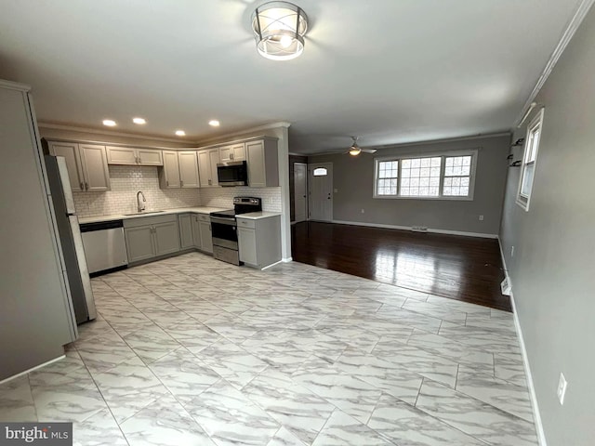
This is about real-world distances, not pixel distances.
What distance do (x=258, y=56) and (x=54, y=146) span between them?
12.3 ft

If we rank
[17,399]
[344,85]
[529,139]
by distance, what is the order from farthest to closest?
1. [529,139]
2. [344,85]
3. [17,399]

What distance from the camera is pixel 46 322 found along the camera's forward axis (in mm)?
2088

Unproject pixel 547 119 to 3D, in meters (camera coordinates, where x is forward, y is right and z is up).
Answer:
(2.21, 2.22, 0.92)

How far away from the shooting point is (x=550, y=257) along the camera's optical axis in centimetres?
166

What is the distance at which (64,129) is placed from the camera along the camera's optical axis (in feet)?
13.0

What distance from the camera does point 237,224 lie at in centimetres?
432

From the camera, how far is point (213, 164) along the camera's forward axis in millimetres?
5020

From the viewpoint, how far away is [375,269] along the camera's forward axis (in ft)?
13.7

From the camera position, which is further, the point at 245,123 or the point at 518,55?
the point at 245,123

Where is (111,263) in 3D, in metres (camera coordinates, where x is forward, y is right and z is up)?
(4.14, -3.10, -0.67)

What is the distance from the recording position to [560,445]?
3.84 ft

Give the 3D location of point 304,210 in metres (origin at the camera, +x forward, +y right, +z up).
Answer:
(9.10, 0.25, 0.46)

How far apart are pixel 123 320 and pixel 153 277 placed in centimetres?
131

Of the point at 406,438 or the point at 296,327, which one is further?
the point at 296,327

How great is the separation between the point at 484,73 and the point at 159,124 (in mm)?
4403

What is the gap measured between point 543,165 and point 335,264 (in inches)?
119

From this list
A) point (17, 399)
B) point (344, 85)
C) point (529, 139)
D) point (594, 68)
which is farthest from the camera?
point (529, 139)

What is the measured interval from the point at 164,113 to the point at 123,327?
2.77 m

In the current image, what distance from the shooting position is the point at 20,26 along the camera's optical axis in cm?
153

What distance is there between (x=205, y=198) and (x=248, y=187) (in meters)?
1.69

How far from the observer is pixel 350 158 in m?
8.02

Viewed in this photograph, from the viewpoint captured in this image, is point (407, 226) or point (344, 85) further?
point (407, 226)
